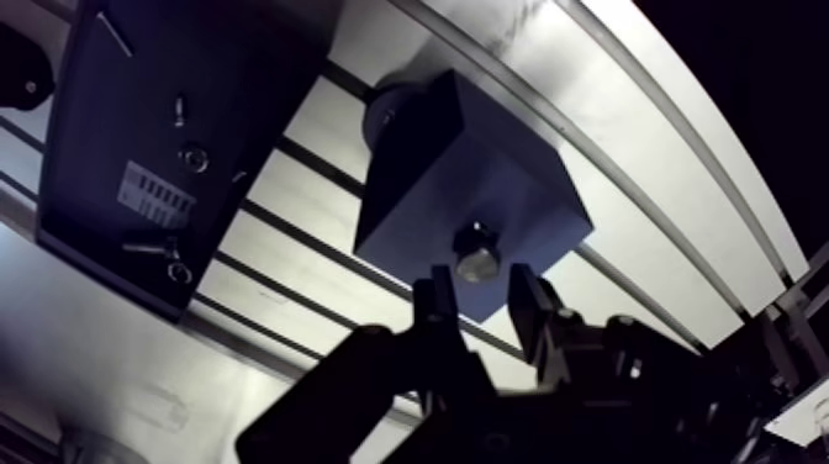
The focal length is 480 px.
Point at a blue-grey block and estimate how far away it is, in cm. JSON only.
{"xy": [464, 169], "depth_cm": 17.5}
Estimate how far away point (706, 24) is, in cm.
18.9
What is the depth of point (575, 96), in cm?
22.3
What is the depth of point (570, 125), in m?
0.239
